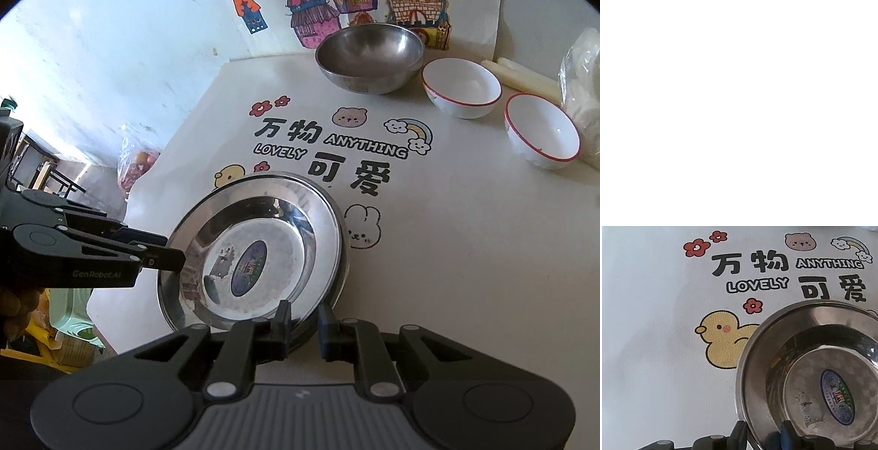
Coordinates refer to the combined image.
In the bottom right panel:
- Any idea how far the white printed tablecloth at (648,313) is from the spot at pixel (749,233) in mm?
- about 160 millimetres
- Any idea how far the shiny round stainless-steel plate at (830,385) is from the spot at pixel (868,435) in mm?
- about 54 millimetres
- Any idea how far the spot at pixel (835,312) is from the spot at pixel (694,295) in mm?
- about 147 millimetres
